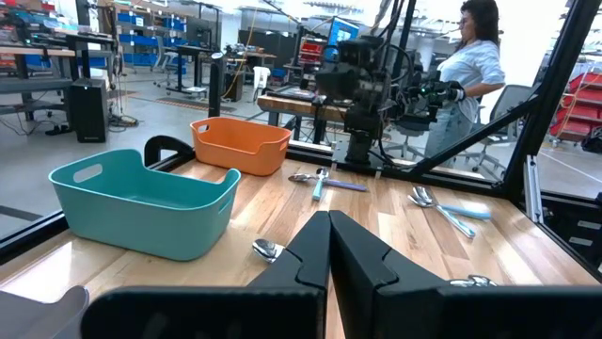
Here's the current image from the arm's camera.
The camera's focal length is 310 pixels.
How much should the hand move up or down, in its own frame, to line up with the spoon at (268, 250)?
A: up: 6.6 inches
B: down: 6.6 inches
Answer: B: down: 6.6 inches
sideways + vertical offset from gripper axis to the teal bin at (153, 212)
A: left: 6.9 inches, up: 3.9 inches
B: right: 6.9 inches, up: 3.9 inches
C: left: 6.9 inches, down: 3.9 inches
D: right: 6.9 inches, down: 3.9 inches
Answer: C: left: 6.9 inches, down: 3.9 inches
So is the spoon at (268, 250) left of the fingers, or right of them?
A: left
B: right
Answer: A: left
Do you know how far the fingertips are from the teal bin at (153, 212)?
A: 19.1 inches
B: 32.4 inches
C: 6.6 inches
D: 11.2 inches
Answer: D: 11.2 inches
